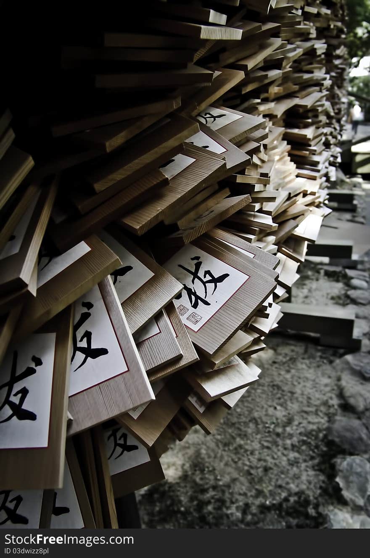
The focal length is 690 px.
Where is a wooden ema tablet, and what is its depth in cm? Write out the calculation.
Pixel: (117, 365)
Edge pixels: (104, 420), (108, 277)
Size in pixels = √((108 − 104)² + (420 − 277)²) = 143 px
True size ≈ 10.4 cm
Distance from the camera = focal length × true size ÷ size in pixels = 690 × 10.4 ÷ 143 = 50.2 cm
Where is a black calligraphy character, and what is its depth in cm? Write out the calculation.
Pixel: (86, 338)
Edge pixels: (83, 302), (85, 363)
Size in pixels = √((85 − 83)² + (363 − 302)²) = 61 px
True size ≈ 4.6 cm
Distance from the camera = focal length × true size ÷ size in pixels = 690 × 4.6 ÷ 61 = 52.0 cm
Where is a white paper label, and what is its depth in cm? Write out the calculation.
Pixel: (93, 344)
Edge pixels: (93, 287), (93, 384)
Size in pixels = 384 − 287 = 97 px
True size ≈ 7.3 cm
Distance from the camera = focal length × true size ÷ size in pixels = 690 × 7.3 ÷ 97 = 51.9 cm
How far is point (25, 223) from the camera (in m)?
0.515
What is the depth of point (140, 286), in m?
0.568
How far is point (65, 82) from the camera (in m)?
0.563
